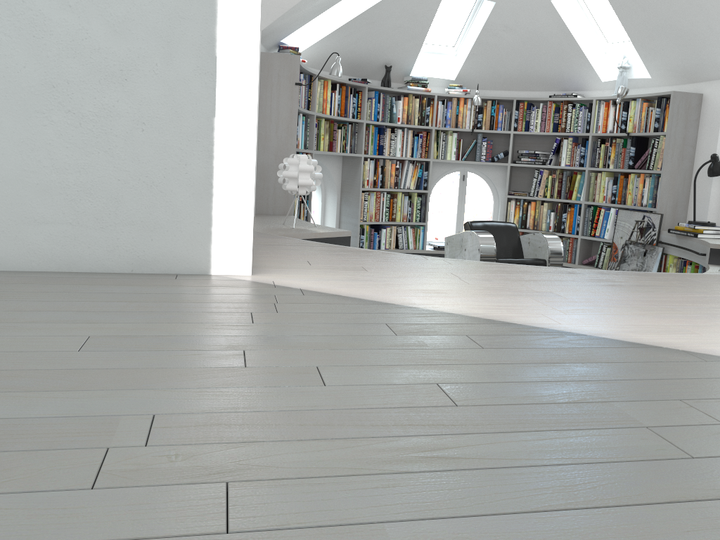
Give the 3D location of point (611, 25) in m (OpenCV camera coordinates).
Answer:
(7.72, -6.93, 19.14)

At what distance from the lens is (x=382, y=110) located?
7.18 m

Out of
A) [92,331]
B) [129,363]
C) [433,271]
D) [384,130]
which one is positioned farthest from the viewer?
[384,130]

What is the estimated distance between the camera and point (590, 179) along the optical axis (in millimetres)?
7025

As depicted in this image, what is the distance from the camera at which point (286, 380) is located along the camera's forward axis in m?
1.38

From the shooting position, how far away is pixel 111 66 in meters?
2.36

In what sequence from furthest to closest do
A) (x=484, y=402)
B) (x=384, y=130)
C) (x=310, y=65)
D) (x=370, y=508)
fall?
(x=384, y=130) > (x=310, y=65) > (x=484, y=402) > (x=370, y=508)

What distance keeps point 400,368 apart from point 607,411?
471 millimetres

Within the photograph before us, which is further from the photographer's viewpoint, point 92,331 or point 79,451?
point 92,331

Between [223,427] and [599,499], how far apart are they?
637mm

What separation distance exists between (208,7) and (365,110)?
4.69m

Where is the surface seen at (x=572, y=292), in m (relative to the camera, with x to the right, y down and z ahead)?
(0.90, 0.17, 2.63)

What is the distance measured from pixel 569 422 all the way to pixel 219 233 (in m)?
1.68

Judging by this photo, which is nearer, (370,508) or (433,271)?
(370,508)

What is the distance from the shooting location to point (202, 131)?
8.08 feet

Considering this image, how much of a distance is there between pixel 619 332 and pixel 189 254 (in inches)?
64.1

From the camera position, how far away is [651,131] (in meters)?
6.39

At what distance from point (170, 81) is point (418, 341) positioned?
1.44 metres

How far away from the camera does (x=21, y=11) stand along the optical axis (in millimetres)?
2268

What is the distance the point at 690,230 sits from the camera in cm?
572

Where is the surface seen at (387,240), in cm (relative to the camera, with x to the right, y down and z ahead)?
(33, -13, 747)

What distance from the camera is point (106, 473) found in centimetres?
94

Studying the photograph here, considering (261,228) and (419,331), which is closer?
(419,331)
